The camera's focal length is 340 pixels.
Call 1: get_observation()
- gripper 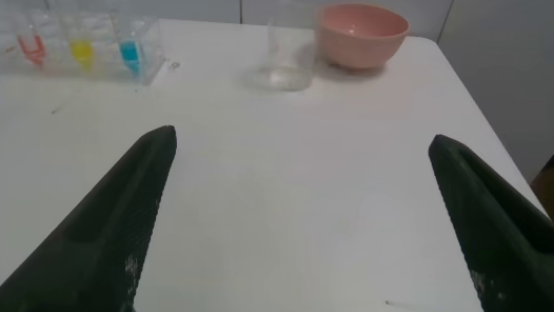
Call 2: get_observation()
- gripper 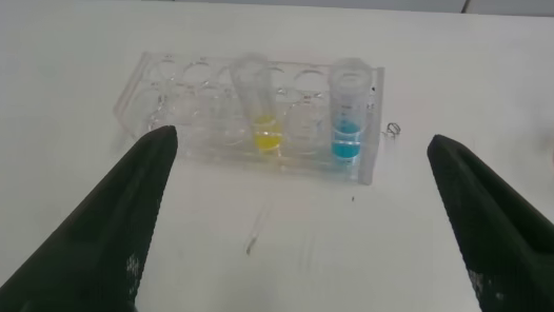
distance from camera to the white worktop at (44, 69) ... 18.0 inches.
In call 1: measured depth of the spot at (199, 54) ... 23.3 inches.
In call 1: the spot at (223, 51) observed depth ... 23.7 inches.
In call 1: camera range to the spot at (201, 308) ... 11.2 inches.
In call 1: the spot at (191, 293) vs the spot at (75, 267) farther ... The spot at (191, 293).
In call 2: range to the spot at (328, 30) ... 17.2 inches.
